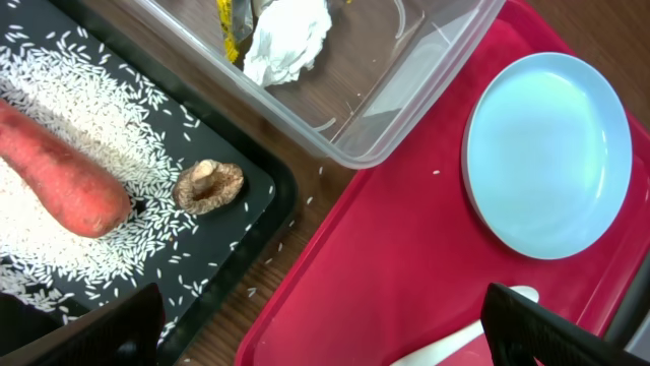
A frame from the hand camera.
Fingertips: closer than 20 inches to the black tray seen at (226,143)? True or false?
true
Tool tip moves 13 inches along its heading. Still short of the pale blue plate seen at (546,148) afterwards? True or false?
false
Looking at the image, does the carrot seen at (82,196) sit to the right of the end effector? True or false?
false
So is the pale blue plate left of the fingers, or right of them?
right
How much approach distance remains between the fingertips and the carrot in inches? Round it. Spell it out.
four inches
